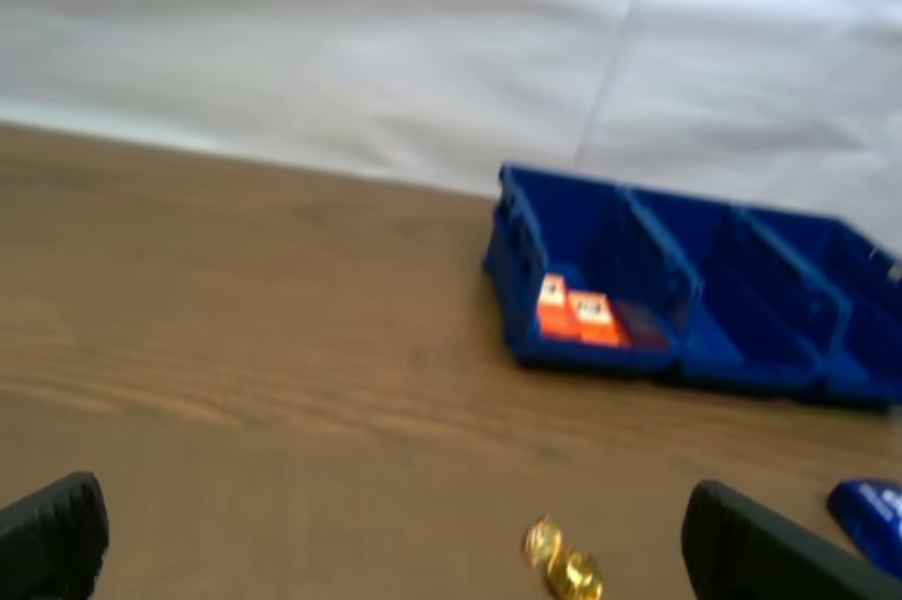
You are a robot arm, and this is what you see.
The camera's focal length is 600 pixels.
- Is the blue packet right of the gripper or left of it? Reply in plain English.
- Should be right.
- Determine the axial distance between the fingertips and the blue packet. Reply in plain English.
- 15.8cm or so.
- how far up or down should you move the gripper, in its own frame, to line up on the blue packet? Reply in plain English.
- Around 15.9cm down, I think.
